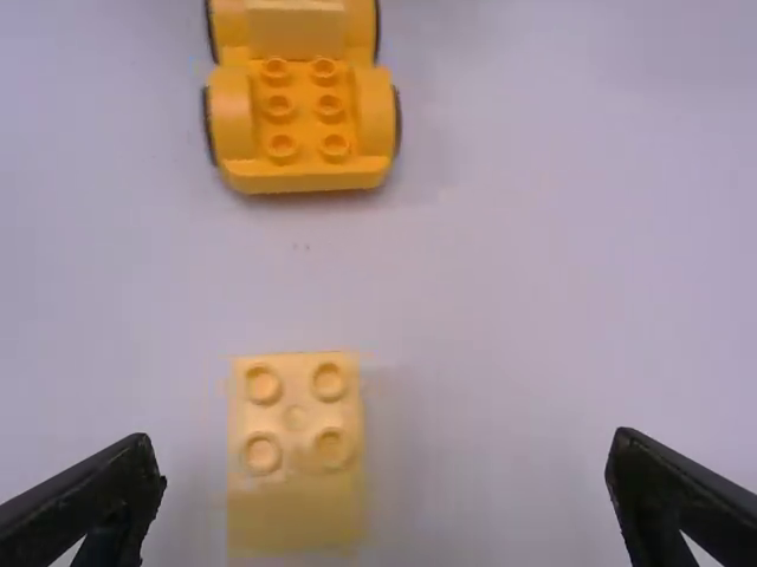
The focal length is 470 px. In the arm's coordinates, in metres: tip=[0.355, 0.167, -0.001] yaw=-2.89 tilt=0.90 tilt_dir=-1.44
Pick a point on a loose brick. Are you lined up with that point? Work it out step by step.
Loose brick: pixel (295, 449)
Spot straight below the gripper: (373, 465)
Gap right in the image ~ -0.018 m
Gap up in the image ~ 0.003 m
Image right, in the arm's axes = (cos(yaw), sin(yaw)) = (cos(-2.89), sin(-2.89)) = (-0.969, -0.249)
Image up, in the arm's axes = (-sin(yaw), cos(yaw)) = (0.249, -0.969)
Move = gap right * image right + gap up * image up = -0.018 * (-0.969, -0.249) + 0.003 * (0.249, -0.969) = (0.018, 0.002) m
Goal = tip + move = (0.355, 0.167) + (0.018, 0.002) = (0.373, 0.169) m
Distance to move = sqrt(0.018**2 + 0.002**2) = 0.018 m
Lined up (within 0.02 m)? 0.018 < 0.02, so yes
